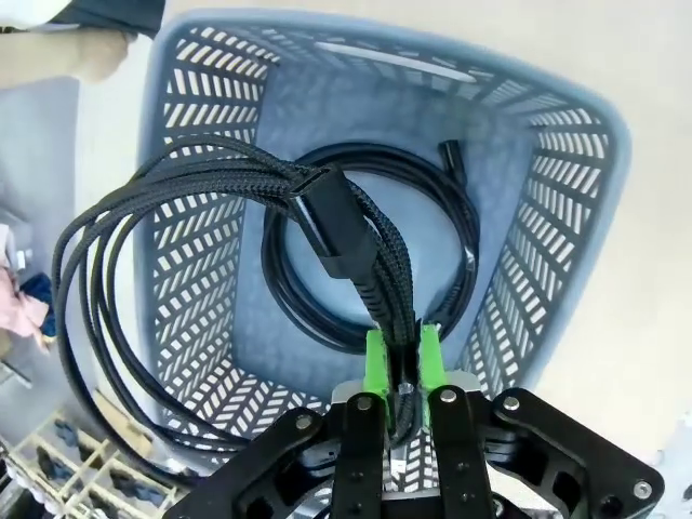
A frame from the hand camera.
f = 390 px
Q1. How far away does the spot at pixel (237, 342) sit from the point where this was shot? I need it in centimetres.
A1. That's 36.0 cm.

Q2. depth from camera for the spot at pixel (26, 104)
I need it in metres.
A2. Estimated at 1.404 m.

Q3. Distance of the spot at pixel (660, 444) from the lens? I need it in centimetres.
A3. I'd estimate 31.0 cm.

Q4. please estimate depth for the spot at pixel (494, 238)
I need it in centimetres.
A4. The camera is 27.4 cm from the spot at pixel (494, 238).

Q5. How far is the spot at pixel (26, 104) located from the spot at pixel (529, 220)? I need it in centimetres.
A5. Around 227.6 cm, point to point.

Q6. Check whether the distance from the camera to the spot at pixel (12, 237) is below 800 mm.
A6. No.

